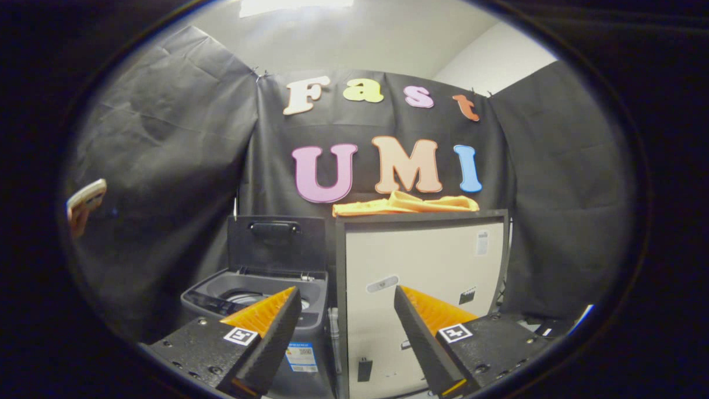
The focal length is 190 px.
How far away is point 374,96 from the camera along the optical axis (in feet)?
2.964

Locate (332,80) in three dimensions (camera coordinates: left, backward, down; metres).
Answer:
(0.124, -0.915, -0.812)

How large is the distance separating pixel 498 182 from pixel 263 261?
1.209 m

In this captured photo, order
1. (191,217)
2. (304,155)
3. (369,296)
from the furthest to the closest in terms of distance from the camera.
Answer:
1. (304,155)
2. (191,217)
3. (369,296)

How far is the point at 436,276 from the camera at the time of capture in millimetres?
300

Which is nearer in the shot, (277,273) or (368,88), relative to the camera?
(277,273)

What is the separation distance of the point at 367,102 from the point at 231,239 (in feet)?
3.097

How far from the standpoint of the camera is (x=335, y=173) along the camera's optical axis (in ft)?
2.672

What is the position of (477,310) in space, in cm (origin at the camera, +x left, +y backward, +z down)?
(-29.3, -30.4, 29.3)

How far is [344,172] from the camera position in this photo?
812mm

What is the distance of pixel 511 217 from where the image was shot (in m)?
0.853

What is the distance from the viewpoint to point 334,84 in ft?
2.970

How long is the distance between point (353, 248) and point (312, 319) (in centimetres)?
20.7

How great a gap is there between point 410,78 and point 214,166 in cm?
125.3

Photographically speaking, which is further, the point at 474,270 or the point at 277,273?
the point at 277,273

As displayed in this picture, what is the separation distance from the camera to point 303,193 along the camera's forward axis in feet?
2.622

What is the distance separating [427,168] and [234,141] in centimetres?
86.1

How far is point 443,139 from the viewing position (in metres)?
0.870

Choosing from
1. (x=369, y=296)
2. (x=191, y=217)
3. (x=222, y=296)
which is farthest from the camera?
(x=191, y=217)

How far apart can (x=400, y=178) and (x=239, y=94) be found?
0.931 metres

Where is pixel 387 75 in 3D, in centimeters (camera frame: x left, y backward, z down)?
(-21.2, -96.6, -91.8)

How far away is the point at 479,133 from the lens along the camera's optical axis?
0.915m

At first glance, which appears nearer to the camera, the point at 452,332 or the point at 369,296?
the point at 452,332
